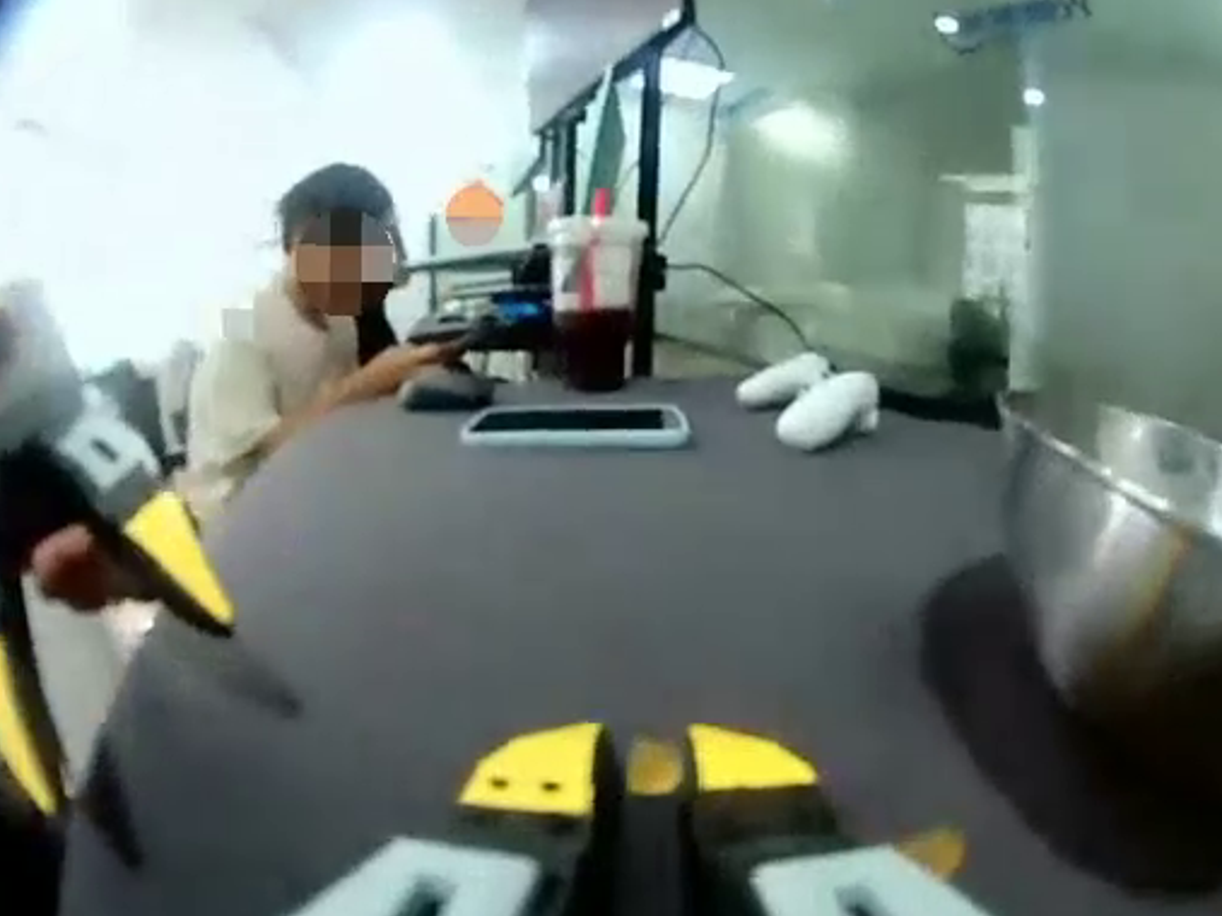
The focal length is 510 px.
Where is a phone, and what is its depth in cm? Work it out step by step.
Pixel: (579, 425)
Endpoints: (463, 427), (688, 427)
Apparent size = 688 - 463 = 225 px
Physical size ≈ 17.3 cm
Distance = focal length · physical size / apparent size = 510 · 17.3 / 225 = 39.2 cm
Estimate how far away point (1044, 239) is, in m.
0.386
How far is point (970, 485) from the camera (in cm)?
31.4
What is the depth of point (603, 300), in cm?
50.2
